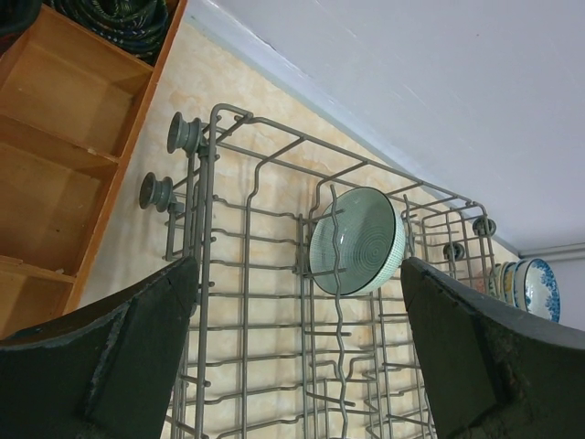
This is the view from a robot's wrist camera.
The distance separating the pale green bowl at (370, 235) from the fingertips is 234mm.
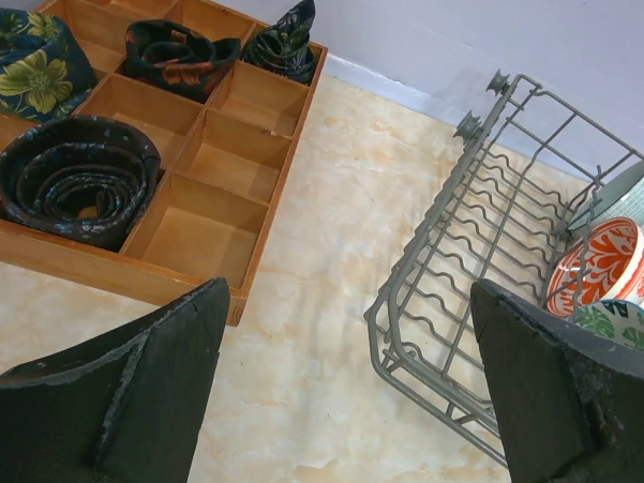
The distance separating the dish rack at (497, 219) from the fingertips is 391mm.
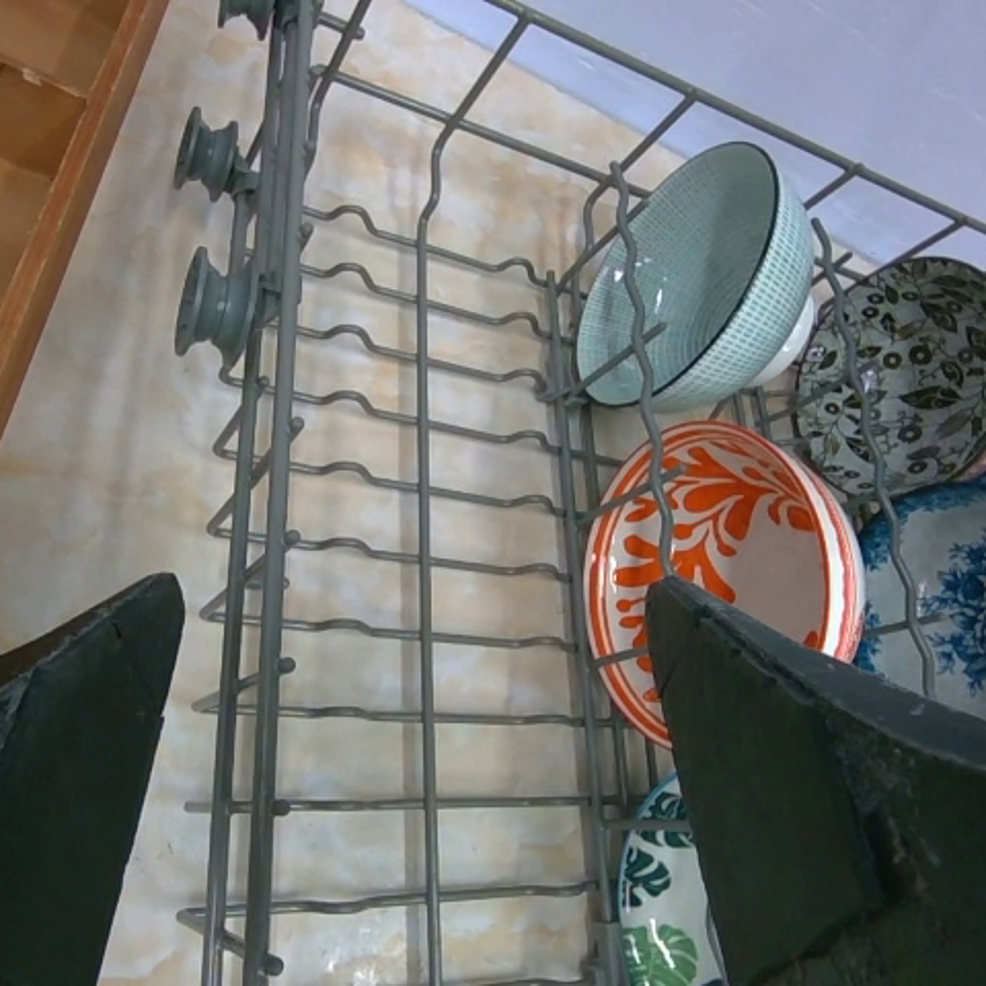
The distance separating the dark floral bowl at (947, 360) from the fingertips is 381mm.
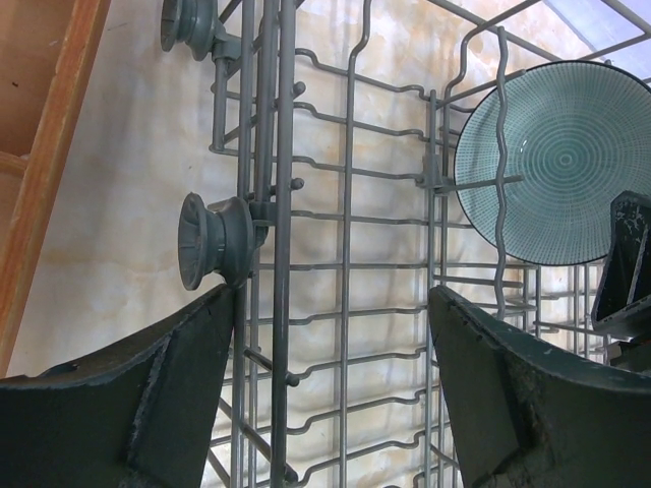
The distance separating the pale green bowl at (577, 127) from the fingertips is 191mm.
